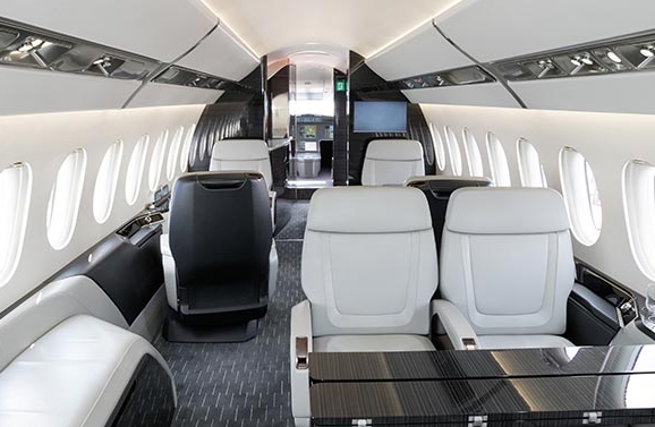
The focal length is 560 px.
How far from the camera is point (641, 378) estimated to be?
215 centimetres

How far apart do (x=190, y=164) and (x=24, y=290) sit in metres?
5.79

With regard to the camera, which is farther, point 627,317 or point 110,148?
point 110,148

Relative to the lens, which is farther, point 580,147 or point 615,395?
point 580,147

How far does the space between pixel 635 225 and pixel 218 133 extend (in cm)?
689

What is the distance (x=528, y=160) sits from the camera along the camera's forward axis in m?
5.47

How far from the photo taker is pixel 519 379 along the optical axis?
2141 millimetres

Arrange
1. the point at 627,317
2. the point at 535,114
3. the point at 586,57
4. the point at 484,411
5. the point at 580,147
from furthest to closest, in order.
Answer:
the point at 535,114 → the point at 580,147 → the point at 627,317 → the point at 586,57 → the point at 484,411

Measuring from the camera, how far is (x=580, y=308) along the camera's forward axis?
3.44m

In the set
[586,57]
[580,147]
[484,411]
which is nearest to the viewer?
[484,411]

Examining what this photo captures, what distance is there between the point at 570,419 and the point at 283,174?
873cm

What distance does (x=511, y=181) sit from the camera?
5.91 m

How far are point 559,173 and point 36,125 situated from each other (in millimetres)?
3718

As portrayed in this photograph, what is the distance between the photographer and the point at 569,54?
2721 millimetres

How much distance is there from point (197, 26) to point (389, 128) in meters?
6.08

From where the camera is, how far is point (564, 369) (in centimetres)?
223

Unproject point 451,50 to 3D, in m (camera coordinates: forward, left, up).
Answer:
(4.20, -0.92, 1.21)

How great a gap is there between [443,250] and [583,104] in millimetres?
1139

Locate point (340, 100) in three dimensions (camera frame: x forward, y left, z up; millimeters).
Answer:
(9678, -221, 1940)

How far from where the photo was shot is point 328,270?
3360 mm

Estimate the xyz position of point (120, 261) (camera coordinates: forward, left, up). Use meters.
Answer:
(4.50, 1.67, -0.38)

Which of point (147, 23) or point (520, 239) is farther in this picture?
point (520, 239)

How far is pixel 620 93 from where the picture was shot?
267 centimetres
